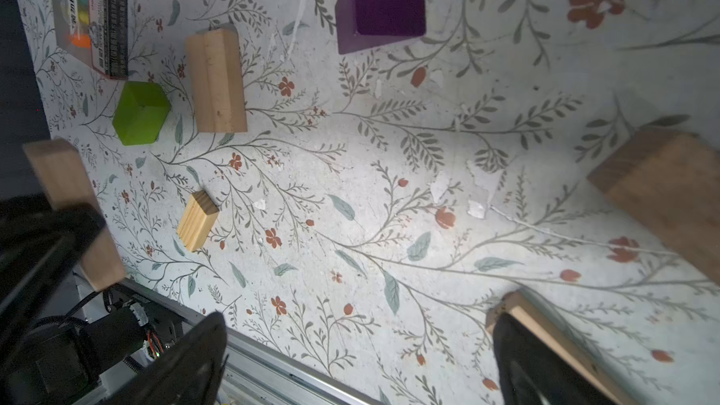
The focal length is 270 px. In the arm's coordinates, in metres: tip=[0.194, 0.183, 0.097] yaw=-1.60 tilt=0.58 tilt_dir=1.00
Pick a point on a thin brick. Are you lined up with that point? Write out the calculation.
Thin brick: at (542, 325)
Spot straight below the gripper: (426, 235)
Gap right in the picture ≈ 0.065 m
Gap up in the picture ≈ -0.029 m
Picture right, in the arm's axes = (cos(yaw), sin(yaw)) = (cos(-1.60), sin(-1.60)) = (-0.029, -1.000)
Picture up, in the arm's axes = (-sin(yaw), cos(yaw)) = (1.000, -0.029)
Move = gap right × picture right + gap up × picture up = 0.065 × (-0.029, -1.000) + (-0.029) × (1.000, -0.029) = (-0.031, -0.064) m
Target = tip + move = (0.194, 0.183) + (-0.031, -0.064) = (0.163, 0.119) m
Distance to move = √((-0.031)² + (-0.064)²) = 0.071 m
Lined up (within 0.02 m)? 0.071 ≥ 0.02, so no
